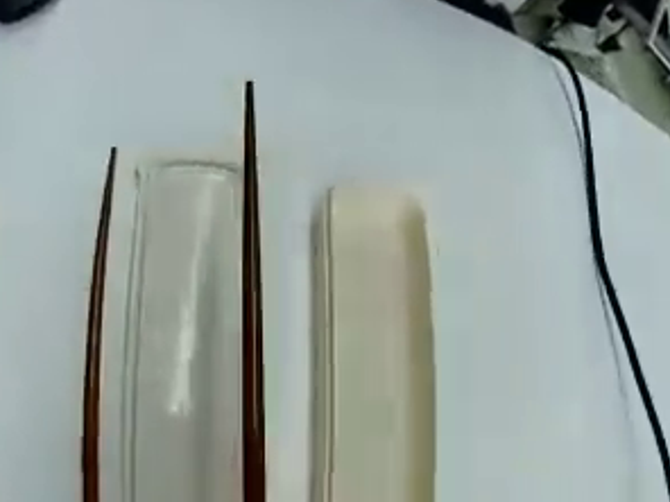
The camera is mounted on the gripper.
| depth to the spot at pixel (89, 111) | 22.0 cm |
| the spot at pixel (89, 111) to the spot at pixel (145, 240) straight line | 8.2 cm |
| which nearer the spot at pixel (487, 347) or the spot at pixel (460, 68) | the spot at pixel (487, 347) |
